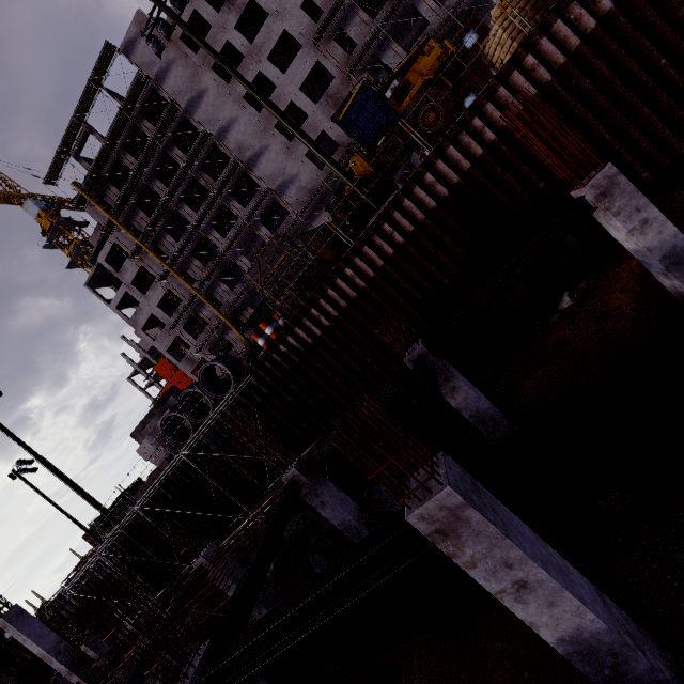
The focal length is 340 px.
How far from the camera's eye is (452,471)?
12.0 feet

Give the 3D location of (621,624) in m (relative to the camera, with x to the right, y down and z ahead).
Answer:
(3.05, 3.09, 3.73)

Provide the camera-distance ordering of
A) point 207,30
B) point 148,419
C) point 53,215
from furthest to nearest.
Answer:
point 53,215
point 207,30
point 148,419

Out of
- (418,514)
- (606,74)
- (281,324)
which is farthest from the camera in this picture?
(281,324)

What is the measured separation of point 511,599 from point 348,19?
4080 centimetres

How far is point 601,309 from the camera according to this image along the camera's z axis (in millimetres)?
9195

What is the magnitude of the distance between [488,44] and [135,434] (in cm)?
2554

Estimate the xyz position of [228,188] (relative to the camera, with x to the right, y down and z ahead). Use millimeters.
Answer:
(-11898, -16032, 35750)

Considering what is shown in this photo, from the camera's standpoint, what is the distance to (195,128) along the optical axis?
3772 cm

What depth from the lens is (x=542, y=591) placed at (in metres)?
3.48

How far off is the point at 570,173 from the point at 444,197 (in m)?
4.52

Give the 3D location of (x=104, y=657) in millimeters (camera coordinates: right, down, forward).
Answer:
(-9800, 13015, 14094)

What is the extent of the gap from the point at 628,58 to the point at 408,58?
22.8ft

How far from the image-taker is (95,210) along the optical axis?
38875mm

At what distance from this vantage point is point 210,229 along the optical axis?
37.2m

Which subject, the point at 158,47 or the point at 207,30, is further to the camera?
the point at 207,30

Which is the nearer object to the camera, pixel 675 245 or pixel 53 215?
pixel 675 245

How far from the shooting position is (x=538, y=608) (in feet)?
11.6

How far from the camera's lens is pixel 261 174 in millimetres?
34812

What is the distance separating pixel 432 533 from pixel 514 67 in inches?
493

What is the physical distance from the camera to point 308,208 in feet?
115

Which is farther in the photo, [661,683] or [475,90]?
[475,90]

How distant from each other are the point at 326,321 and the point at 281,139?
93.9 ft
